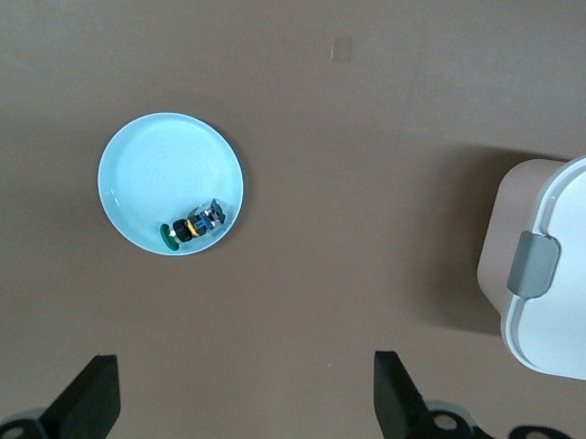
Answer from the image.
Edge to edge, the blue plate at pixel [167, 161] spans 18.3 cm.
